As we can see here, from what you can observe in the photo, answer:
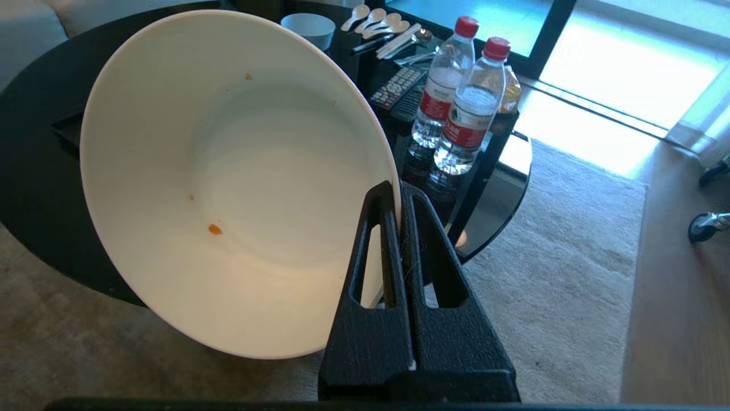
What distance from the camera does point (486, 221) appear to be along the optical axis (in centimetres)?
54.7

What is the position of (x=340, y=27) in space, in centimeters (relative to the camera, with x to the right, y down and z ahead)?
(-6.2, -46.8, 94.4)

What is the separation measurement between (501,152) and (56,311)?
99.9 centimetres

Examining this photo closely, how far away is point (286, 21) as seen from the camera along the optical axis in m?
0.819

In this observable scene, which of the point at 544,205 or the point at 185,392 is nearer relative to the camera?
the point at 185,392

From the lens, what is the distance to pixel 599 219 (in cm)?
120.7

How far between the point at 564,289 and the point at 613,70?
4.961 feet

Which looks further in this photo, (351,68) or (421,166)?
(351,68)

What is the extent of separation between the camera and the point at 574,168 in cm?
137.0

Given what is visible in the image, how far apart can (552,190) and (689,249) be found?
1.489 feet

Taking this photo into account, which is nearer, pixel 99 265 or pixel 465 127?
pixel 99 265

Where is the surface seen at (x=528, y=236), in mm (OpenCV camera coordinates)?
(504, 85, 1123)

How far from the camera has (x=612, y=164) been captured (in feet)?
4.658

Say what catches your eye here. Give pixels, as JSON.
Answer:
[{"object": "dish", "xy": [228, 172]}]

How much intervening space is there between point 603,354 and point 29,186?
3.867ft

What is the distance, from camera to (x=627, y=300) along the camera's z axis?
39.95 inches

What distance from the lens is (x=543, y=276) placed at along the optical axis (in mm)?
1031

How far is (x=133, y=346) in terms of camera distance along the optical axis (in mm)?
778
